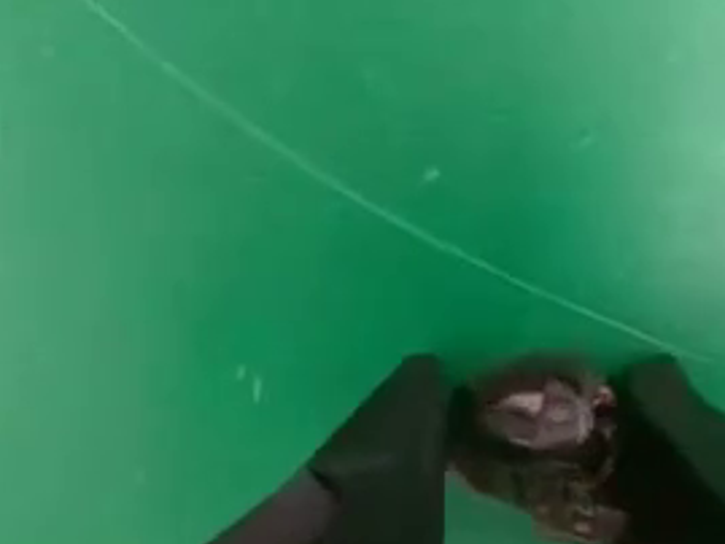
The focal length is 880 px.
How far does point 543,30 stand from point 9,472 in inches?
3.37

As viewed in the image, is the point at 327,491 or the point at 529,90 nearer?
the point at 327,491

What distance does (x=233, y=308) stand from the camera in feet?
0.36

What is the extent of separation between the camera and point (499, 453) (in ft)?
0.33

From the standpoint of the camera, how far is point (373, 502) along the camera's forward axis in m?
0.07

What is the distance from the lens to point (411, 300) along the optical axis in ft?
0.34

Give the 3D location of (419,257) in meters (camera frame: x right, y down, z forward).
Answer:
(0.007, -0.002, 0.104)

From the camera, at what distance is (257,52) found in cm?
10.5

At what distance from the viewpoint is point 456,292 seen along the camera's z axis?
0.342ft

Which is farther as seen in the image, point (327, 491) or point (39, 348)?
point (39, 348)

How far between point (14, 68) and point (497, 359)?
0.07 meters

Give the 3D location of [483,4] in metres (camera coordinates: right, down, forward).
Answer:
(0.014, -0.031, 0.100)

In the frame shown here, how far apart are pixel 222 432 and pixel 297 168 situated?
0.111 feet

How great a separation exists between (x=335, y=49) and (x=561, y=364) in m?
0.04

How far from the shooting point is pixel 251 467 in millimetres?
111

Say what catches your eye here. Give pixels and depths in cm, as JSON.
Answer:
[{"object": "tiny dark trinket", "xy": [532, 424], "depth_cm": 9.7}]

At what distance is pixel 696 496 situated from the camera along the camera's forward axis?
7.3 centimetres

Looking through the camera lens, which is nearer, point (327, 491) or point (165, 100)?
point (327, 491)
